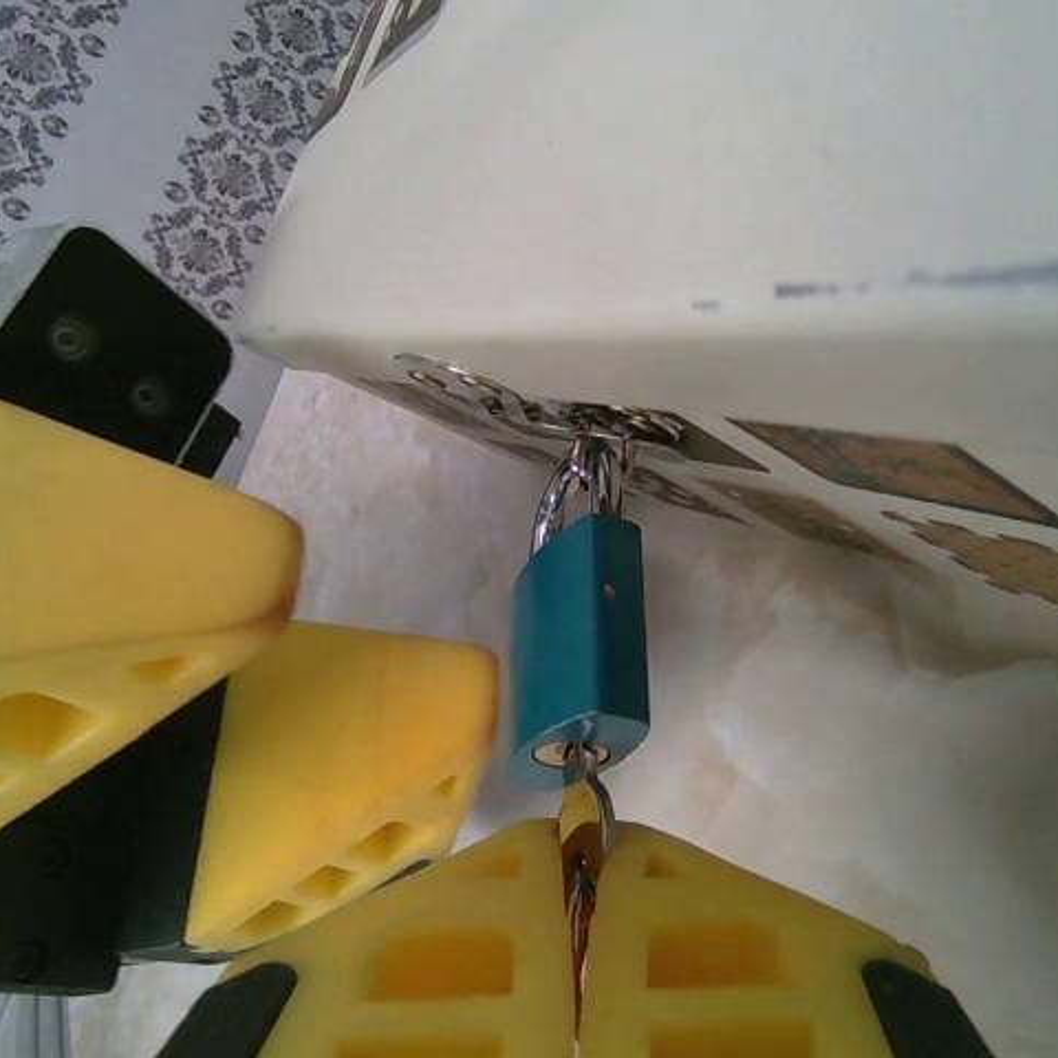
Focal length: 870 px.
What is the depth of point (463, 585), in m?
0.245
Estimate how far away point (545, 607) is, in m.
0.095
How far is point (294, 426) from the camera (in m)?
0.481
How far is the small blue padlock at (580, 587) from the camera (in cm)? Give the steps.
Physical span ≈ 3.8 cm
Edge pixels: (576, 777), (584, 438)
Span in the image = √((584 − 576)² + (777 − 438)²) = 339 px
Distance from the camera = focal length × physical span ÷ span in the image = 870 × 3.8 ÷ 339 = 9.8 cm
